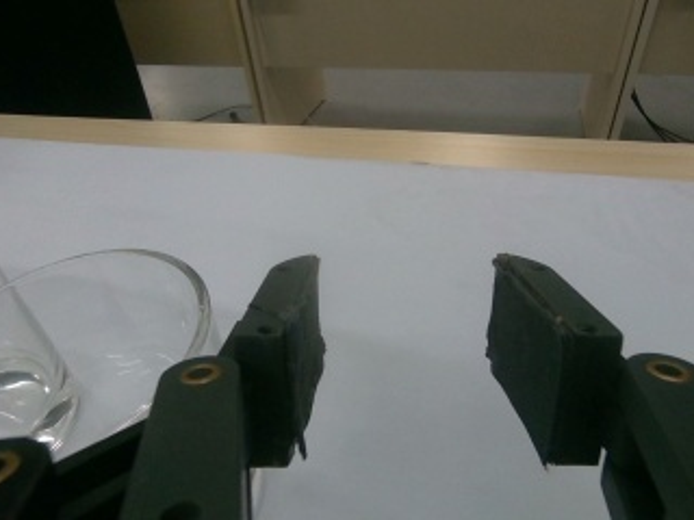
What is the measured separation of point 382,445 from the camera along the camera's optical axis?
0.578ft

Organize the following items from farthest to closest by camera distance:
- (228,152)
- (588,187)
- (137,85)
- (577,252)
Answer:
(137,85), (228,152), (588,187), (577,252)

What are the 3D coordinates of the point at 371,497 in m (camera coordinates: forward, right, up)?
(0.162, 0.009, -0.082)

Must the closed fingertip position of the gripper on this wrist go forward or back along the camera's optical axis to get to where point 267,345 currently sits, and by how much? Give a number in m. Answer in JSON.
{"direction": "back", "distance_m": 0.037}

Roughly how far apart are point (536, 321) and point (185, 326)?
0.333 feet

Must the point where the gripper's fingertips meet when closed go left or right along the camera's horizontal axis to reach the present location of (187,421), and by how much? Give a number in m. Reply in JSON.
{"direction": "left", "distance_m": 0.033}

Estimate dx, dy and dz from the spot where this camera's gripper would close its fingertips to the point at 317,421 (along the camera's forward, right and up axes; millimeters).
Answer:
(75, -24, -57)

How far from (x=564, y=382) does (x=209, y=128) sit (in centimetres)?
46.5

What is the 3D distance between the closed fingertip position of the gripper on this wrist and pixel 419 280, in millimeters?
136

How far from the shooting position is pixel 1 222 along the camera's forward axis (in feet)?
1.09

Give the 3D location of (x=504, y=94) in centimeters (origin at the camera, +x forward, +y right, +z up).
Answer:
(216.0, 73.0, 77.0)

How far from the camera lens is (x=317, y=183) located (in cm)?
33.5

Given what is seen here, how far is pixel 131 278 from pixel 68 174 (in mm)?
296

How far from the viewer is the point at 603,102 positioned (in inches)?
58.10

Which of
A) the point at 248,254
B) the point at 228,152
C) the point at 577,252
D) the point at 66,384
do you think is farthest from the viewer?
the point at 228,152

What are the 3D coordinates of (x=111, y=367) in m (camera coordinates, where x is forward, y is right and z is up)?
(0.166, -0.082, -0.037)

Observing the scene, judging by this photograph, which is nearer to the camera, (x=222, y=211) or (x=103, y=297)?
(x=103, y=297)

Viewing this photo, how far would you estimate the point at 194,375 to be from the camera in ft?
0.23

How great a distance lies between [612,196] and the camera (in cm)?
28.8

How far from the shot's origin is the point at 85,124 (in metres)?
0.52

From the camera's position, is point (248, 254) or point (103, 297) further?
point (248, 254)

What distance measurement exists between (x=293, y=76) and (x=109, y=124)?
155.3 centimetres

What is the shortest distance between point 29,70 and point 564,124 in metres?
1.80

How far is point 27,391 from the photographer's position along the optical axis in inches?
6.21

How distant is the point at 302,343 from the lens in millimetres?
84

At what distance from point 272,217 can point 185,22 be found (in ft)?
5.41

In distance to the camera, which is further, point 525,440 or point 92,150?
point 92,150
